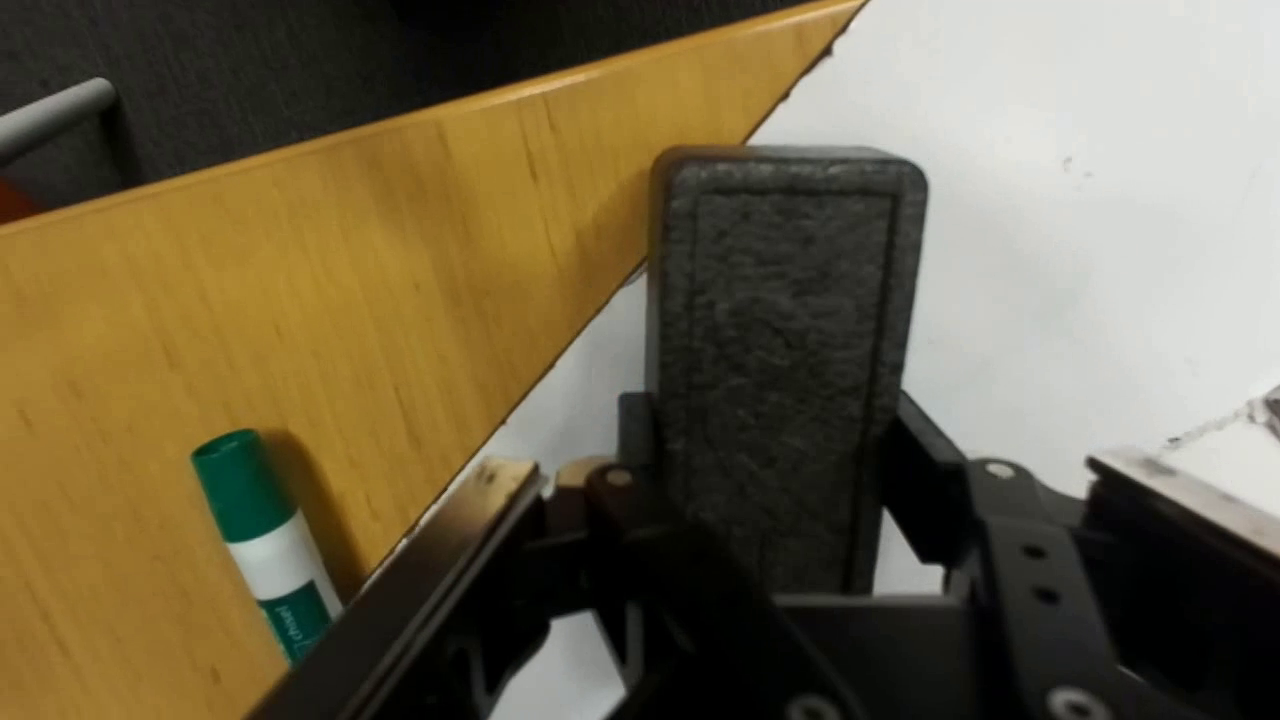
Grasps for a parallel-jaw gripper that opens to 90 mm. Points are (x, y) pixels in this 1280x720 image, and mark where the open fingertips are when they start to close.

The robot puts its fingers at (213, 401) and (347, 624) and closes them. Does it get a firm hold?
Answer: Yes

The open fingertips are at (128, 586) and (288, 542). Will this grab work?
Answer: No

